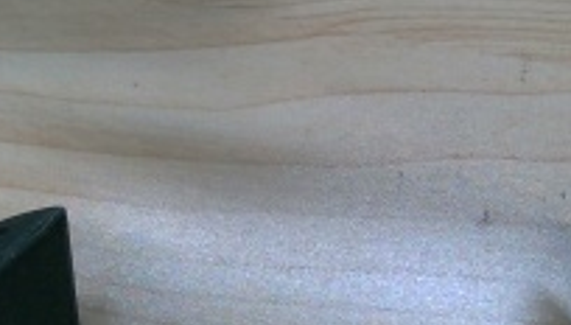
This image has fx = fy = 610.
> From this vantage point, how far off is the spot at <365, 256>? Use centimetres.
13.3 centimetres from the camera.
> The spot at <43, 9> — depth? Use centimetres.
It's 17.0 centimetres away.
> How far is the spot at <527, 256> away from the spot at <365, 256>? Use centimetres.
approx 3.6 centimetres
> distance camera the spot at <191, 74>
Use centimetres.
Close to 15.8 centimetres.
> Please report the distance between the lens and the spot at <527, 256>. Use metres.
The spot at <527, 256> sits about 0.133 metres away.
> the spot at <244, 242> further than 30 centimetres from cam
No
